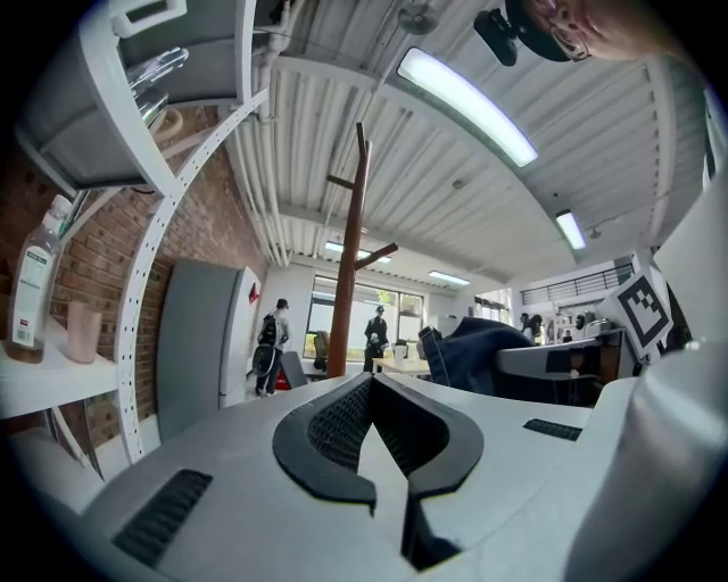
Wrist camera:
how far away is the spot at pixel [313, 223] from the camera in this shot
2.48m
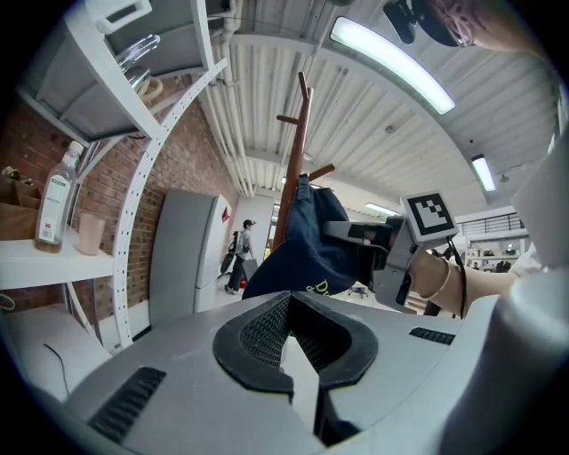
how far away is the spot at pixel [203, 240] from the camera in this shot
1.05m
